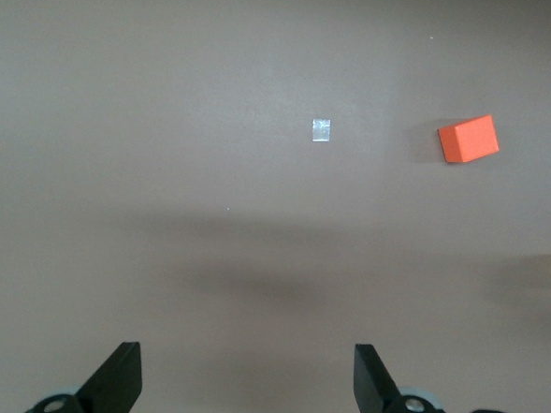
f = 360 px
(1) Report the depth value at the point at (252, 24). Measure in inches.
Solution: 19.3
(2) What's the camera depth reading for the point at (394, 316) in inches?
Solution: 21.7
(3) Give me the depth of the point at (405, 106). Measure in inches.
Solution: 20.0
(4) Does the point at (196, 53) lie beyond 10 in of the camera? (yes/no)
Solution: Yes.
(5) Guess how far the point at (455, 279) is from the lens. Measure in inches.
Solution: 21.4
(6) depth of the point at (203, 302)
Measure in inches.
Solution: 21.3
